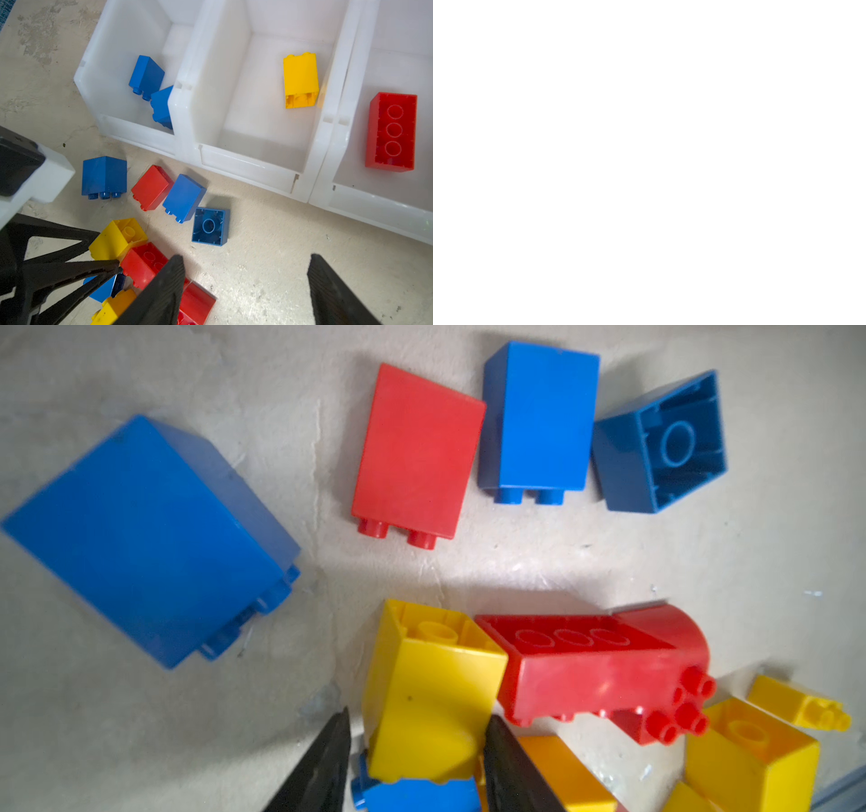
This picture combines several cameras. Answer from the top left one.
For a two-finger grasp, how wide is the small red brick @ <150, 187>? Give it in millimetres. About 43 mm.
